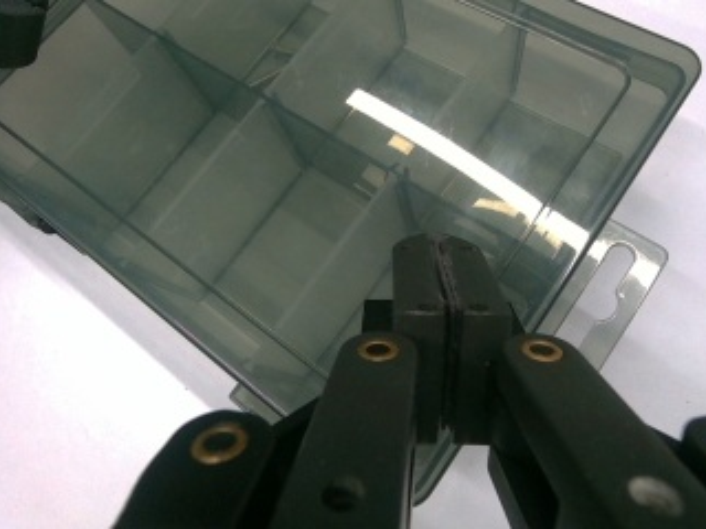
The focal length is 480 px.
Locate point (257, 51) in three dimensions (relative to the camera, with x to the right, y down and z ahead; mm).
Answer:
(-38, -86, 196)

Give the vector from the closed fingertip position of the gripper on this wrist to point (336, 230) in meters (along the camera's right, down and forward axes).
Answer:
(-0.024, -0.021, 0.058)

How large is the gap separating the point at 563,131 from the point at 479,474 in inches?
4.63

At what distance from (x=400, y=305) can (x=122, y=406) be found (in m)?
0.127

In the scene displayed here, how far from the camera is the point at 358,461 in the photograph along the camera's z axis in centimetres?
5.3

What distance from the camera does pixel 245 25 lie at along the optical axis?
0.183 metres

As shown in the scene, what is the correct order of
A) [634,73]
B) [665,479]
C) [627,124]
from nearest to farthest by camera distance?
[665,479] < [634,73] < [627,124]

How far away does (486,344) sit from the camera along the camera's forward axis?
0.079 m

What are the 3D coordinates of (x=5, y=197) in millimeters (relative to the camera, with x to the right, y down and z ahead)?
(-110, -21, 162)

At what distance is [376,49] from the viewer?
0.172 meters

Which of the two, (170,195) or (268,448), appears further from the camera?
(170,195)

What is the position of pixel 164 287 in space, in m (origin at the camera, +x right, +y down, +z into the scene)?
(-0.057, 0.007, 0.150)

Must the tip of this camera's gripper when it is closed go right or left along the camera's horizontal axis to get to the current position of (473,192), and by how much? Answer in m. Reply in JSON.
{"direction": "right", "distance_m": 0.023}

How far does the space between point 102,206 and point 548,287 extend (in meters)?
0.152

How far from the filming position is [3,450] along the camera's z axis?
171mm

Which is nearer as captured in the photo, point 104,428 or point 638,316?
point 638,316

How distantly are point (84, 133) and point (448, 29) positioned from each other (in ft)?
0.435

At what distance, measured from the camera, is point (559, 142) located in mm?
162

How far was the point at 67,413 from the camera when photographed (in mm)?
171

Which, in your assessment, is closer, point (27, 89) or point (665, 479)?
point (665, 479)

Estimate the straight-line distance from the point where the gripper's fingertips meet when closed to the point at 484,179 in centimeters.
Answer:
6.9

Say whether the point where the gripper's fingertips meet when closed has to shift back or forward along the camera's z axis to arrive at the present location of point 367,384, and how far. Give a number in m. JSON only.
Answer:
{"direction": "back", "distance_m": 0.045}

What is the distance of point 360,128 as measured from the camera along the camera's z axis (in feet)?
0.588

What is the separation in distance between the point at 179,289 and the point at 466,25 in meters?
0.142

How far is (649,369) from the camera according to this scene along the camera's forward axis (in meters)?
0.137

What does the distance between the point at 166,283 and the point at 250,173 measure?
0.140 ft

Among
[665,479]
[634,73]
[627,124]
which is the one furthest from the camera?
[627,124]
